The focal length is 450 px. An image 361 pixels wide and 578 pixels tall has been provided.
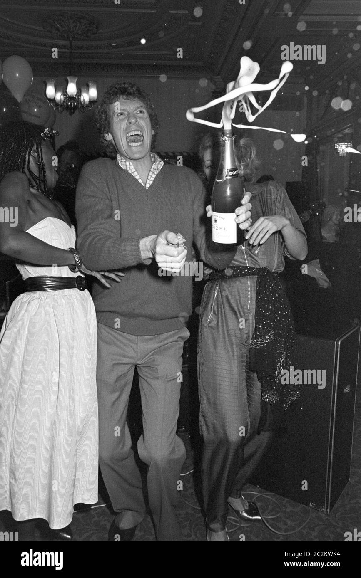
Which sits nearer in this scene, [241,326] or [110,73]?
[241,326]

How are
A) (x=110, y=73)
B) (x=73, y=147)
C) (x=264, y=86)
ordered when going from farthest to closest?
(x=110, y=73), (x=73, y=147), (x=264, y=86)

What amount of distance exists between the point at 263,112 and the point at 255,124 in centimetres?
51

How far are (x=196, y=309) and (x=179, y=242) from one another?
4.55 feet

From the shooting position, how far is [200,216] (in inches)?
67.4

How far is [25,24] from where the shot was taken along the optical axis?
6105 millimetres

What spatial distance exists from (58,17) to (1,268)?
4.71m

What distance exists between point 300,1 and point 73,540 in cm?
548

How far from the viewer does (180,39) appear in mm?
6504

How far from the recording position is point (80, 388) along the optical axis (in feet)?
5.25

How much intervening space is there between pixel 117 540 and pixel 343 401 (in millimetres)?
1108

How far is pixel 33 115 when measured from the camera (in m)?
3.48

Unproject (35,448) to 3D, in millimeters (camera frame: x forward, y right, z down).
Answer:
(1597, -512, 561)

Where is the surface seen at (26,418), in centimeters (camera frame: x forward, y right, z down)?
(158, -54, 45)

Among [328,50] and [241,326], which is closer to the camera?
[241,326]

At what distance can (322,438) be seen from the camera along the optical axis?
6.38ft

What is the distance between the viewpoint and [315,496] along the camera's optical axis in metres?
2.02

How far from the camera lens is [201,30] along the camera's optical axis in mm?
6113

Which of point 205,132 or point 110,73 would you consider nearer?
point 205,132

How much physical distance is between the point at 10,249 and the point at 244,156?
3.05 ft

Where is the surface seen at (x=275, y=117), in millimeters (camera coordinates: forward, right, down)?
(8633, 1801, -3264)

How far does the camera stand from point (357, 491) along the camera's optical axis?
2.18m

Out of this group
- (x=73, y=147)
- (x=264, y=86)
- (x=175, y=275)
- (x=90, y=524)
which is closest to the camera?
(x=264, y=86)
